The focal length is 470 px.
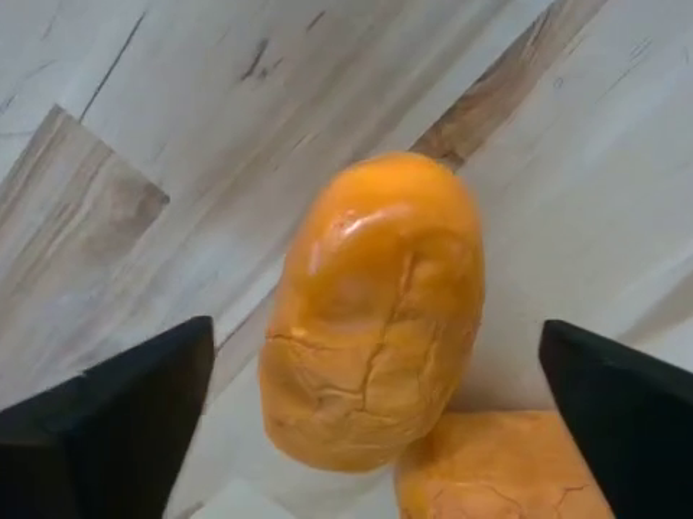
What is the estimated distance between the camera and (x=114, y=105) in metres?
0.139

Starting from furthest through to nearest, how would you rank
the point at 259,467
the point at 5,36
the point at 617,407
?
the point at 259,467, the point at 5,36, the point at 617,407

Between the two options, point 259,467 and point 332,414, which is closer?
point 332,414

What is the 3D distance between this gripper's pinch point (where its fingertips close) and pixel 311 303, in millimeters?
18

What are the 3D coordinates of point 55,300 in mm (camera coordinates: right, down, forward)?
(-103, 15, 161)

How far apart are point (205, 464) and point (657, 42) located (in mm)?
215

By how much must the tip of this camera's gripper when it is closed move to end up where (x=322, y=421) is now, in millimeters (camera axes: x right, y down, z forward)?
(-13, 21, 8)

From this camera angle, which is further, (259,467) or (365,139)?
(259,467)

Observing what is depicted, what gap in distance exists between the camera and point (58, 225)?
0.496 feet

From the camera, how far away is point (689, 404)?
0.220ft

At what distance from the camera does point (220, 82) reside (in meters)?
0.138

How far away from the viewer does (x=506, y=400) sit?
0.181m

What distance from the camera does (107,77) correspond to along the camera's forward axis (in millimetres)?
136

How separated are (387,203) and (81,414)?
0.220 feet

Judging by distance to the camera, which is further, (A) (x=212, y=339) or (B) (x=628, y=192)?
(B) (x=628, y=192)

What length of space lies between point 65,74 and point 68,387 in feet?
0.353

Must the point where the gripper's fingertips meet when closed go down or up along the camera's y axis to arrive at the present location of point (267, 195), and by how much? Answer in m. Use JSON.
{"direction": "up", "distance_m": 0.041}

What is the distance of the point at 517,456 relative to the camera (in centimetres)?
14.7

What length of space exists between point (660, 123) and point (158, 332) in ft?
0.588

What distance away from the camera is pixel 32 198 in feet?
0.485

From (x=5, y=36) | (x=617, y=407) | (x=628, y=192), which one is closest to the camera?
(x=617, y=407)

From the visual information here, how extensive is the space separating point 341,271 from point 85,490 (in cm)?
6.0

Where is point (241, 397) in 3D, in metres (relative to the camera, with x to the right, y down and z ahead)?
(-0.040, 0.053, 0.177)

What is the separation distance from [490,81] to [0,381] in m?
0.203

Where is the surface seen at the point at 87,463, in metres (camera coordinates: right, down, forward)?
(-0.034, 0.027, 0.060)

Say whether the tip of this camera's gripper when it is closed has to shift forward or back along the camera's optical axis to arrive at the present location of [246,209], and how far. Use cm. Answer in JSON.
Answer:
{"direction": "forward", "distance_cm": 4.2}

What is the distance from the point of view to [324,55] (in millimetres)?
136
